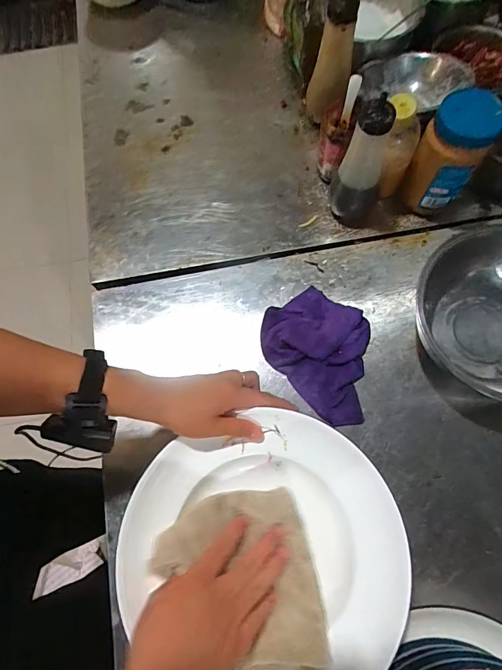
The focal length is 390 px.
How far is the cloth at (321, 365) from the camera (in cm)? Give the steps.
Opposite edges: (321, 291), (321, 418)
Actual span parallel to the image plane ≈ 19.0 cm
Span in the image = 418 - 291 = 127 px
Depth = focal length · actual span / span in the image = 390 · 19.0 / 127 = 58.3 cm
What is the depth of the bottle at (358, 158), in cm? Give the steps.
Opposite edges: (381, 93), (351, 225)
Actual span parallel to the image plane ≈ 19.8 cm
Span in the image = √((381 - 351)² + (225 - 93)²) = 135 px
Depth = focal length · actual span / span in the image = 390 · 19.8 / 135 = 57.2 cm
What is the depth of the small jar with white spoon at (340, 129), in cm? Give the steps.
Opposite edges: (350, 76), (328, 183)
Actual span parallel to the image plane ≈ 17.6 cm
Span in the image = √((350 - 328)² + (183 - 76)²) = 109 px
Depth = focal length · actual span / span in the image = 390 · 17.6 / 109 = 63.0 cm
